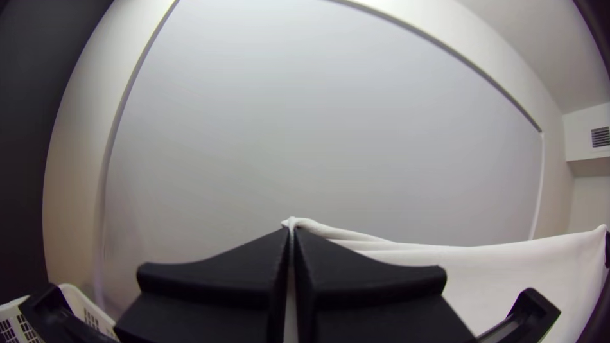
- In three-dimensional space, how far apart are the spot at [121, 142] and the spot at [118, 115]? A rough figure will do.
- Approximately 4 inches.
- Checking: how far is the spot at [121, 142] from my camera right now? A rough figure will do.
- 23 inches from the camera.
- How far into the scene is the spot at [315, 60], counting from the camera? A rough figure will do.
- About 24 inches from the camera.
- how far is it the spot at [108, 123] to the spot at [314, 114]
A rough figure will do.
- Around 29 inches, point to point.
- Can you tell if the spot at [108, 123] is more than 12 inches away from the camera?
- Yes.
